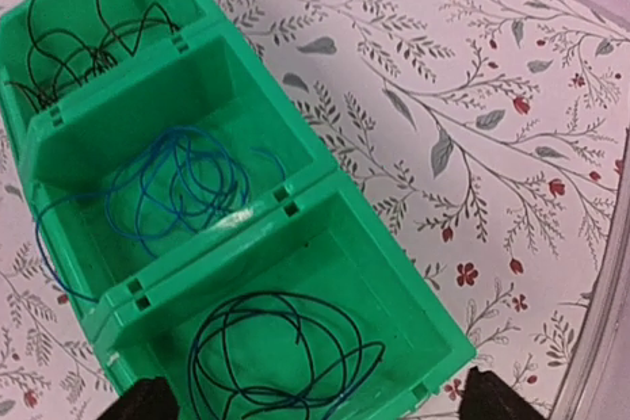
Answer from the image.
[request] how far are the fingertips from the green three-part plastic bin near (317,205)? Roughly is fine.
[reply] About 15 cm
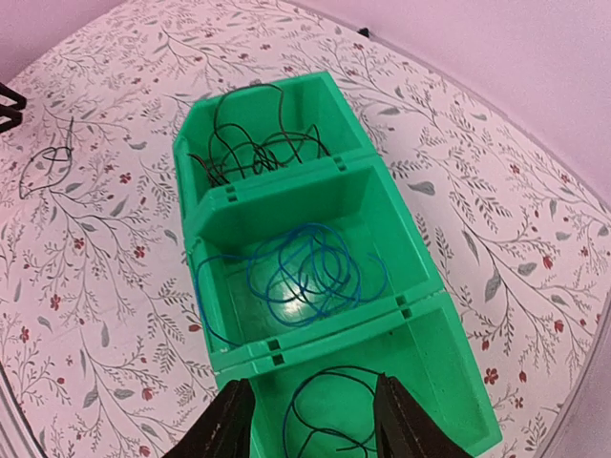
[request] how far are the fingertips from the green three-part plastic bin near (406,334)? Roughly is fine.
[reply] About 20 cm
